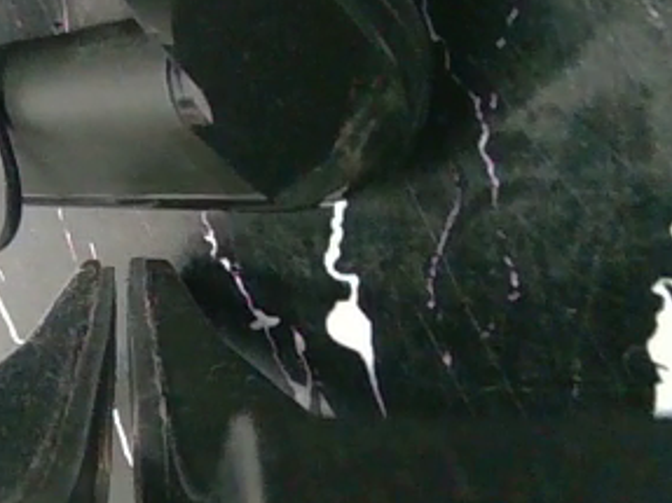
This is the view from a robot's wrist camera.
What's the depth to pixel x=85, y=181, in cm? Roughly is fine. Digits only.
12
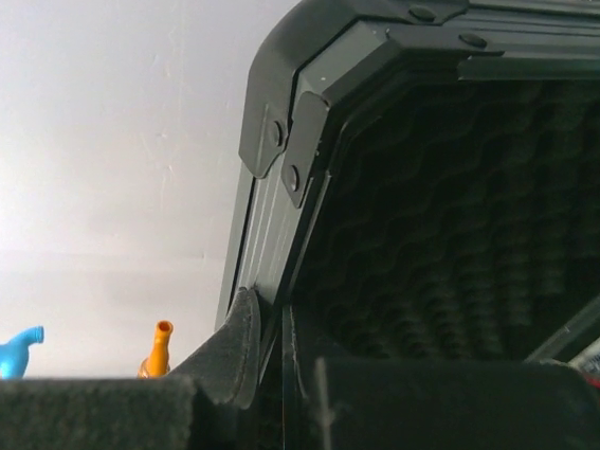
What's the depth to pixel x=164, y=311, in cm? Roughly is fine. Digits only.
69
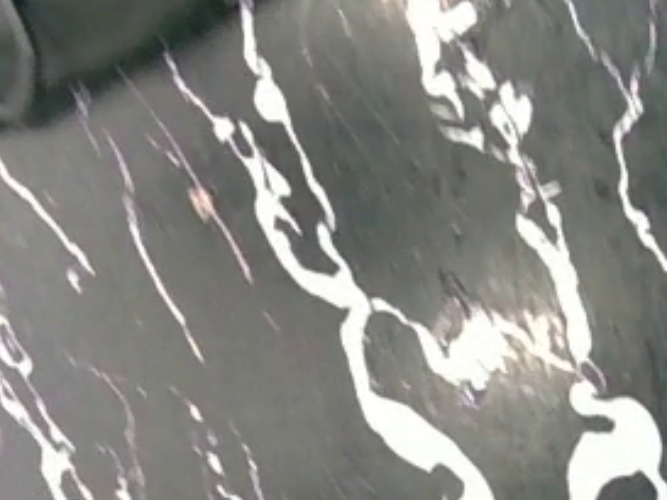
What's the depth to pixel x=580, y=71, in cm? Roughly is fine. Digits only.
16
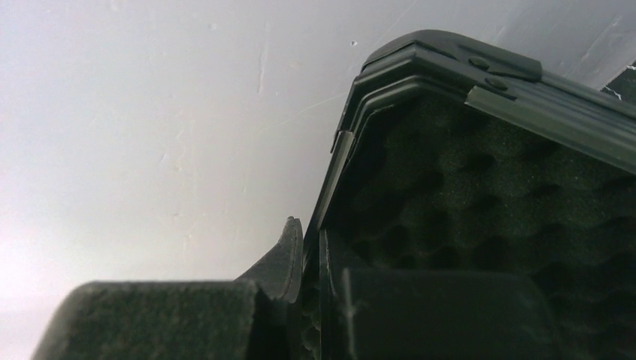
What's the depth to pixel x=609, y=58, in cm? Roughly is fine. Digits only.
22
